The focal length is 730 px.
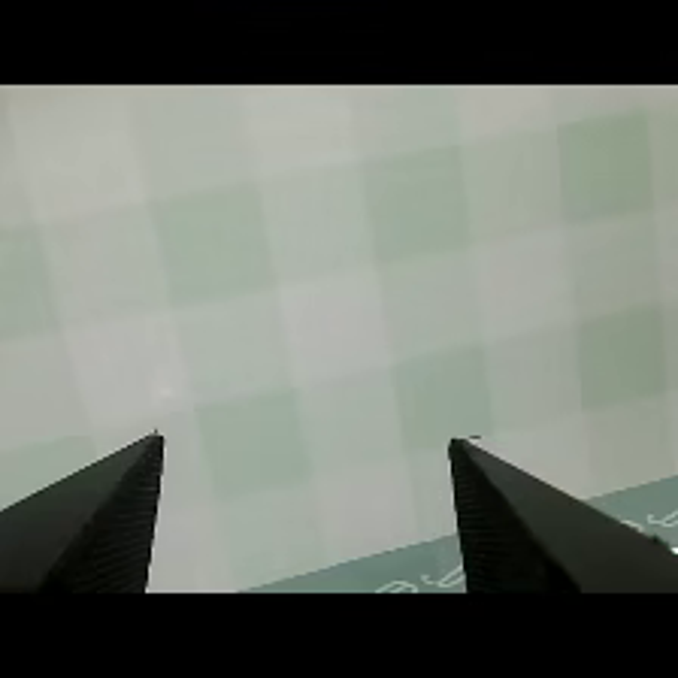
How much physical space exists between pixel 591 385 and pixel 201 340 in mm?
161

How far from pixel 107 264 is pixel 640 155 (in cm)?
21.0

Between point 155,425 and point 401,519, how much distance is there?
0.348 ft

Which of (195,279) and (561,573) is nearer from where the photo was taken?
(561,573)

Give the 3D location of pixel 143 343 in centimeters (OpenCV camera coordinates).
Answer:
(-6.3, -0.3, 26.6)

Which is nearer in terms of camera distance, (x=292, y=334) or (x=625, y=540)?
(x=625, y=540)

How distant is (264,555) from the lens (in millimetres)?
289

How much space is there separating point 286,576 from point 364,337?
0.102 meters

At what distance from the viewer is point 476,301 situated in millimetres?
286

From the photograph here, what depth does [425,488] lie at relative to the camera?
0.297 metres

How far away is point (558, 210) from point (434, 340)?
0.071 m

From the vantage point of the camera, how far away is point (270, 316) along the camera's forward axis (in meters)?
0.273

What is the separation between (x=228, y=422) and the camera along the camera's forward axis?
0.909 feet

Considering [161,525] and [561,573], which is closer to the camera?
[561,573]

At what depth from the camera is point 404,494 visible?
296 millimetres

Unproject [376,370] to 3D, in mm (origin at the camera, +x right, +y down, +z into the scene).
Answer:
(24, 8, 284)

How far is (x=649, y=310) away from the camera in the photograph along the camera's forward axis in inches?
11.84

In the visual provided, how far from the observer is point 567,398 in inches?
11.85

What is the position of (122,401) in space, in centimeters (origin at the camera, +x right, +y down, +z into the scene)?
(-7.1, 1.9, 26.9)

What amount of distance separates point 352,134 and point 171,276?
84mm

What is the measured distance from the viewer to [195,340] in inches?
10.61
